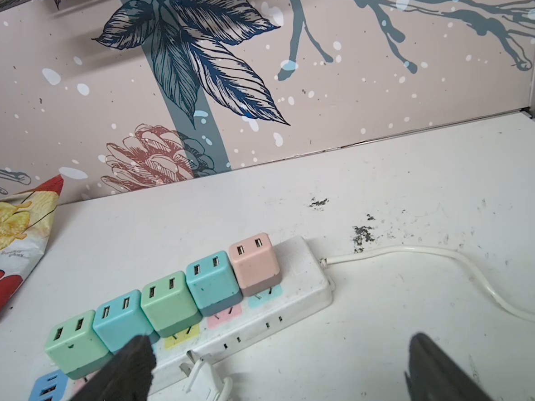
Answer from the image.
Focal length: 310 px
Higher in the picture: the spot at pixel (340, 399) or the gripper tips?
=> the gripper tips
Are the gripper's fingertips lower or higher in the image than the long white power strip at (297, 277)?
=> lower
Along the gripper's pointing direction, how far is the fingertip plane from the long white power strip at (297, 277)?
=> 16.5 cm
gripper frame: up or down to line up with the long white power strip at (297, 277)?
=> down
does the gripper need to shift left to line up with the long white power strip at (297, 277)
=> no
